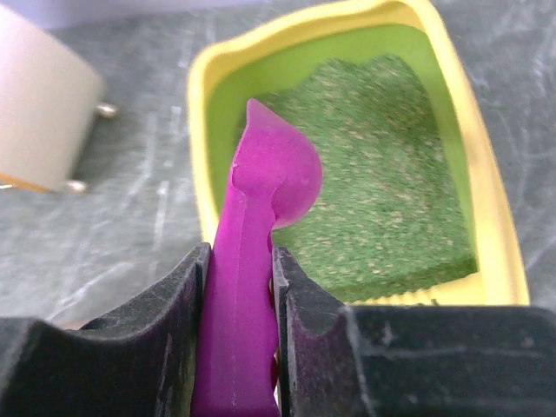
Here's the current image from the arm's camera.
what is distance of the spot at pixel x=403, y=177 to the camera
42.1 cm.
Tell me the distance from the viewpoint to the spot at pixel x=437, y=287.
34.5 cm.
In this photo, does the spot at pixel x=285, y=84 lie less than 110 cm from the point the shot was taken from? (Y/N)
Y.
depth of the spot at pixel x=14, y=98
38.9 cm.
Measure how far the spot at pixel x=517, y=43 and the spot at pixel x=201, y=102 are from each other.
37.1 cm.
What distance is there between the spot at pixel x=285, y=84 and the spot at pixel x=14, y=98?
30.9 cm.
